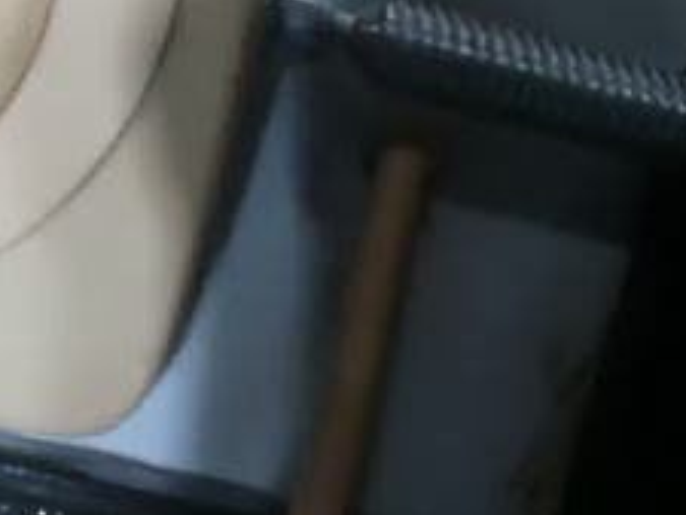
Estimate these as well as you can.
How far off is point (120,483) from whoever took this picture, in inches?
8.9 in
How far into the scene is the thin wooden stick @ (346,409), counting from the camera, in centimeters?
23.7 cm
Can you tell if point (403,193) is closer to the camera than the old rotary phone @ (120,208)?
No
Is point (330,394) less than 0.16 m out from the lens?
No
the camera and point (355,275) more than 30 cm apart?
No
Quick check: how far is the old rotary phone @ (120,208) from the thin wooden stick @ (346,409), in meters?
0.077 m
